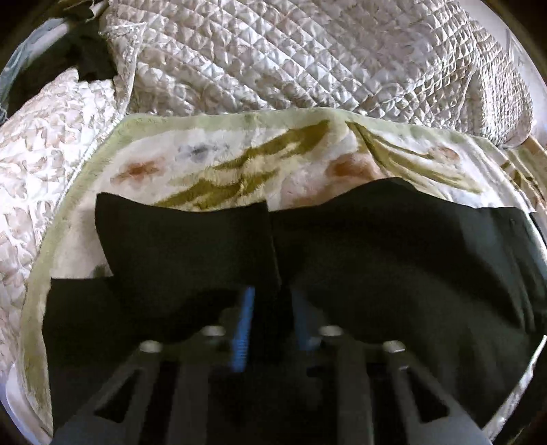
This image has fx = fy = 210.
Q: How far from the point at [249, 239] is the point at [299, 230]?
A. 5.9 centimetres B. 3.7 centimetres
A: B. 3.7 centimetres
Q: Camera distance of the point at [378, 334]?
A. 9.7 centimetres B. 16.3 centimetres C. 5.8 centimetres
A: A. 9.7 centimetres
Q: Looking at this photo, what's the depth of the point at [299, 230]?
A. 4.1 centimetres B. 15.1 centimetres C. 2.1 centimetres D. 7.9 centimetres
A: B. 15.1 centimetres
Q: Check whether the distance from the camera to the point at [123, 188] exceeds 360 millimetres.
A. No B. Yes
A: A. No
